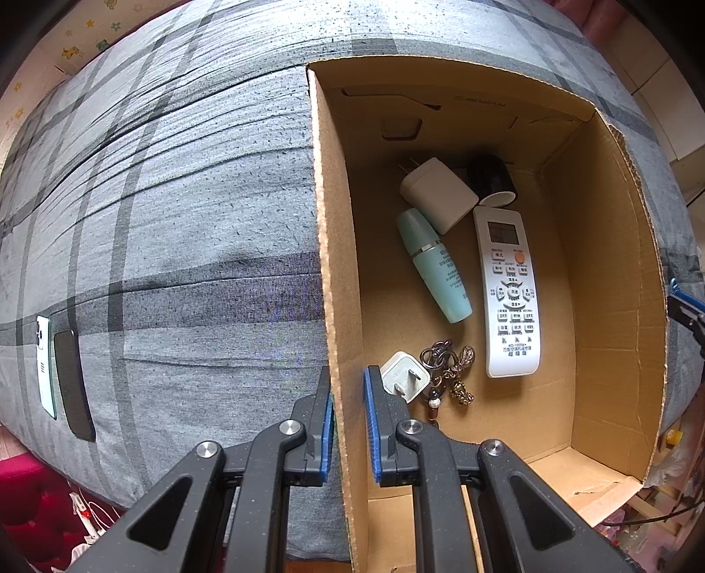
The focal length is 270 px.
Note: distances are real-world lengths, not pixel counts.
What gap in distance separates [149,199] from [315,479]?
12.40 inches

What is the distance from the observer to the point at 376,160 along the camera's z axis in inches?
7.83

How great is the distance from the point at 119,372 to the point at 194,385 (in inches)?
4.45

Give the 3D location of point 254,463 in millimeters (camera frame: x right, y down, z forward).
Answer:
(-26, 44, 63)

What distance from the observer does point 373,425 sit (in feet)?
0.275

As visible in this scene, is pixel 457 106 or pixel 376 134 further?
pixel 376 134

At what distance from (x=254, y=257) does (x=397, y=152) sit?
14.4cm

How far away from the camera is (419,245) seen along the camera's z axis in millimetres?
182

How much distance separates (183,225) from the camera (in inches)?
8.70

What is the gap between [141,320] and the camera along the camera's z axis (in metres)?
0.214

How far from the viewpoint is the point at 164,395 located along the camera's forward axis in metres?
0.206

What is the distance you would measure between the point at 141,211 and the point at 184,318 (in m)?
0.146

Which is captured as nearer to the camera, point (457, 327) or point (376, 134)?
point (376, 134)

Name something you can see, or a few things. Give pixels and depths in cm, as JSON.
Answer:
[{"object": "large white charger", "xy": [439, 194], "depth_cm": 18.2}, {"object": "white remote", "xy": [509, 291], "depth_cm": 17.6}, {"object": "small white plug", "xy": [406, 377], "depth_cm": 16.7}, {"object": "mint bottle", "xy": [434, 265], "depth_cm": 17.8}]

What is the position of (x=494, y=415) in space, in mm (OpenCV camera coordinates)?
(121, 91, 188)

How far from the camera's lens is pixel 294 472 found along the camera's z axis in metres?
0.066

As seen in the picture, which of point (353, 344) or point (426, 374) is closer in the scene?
point (353, 344)

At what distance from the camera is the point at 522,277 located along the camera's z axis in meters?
0.178
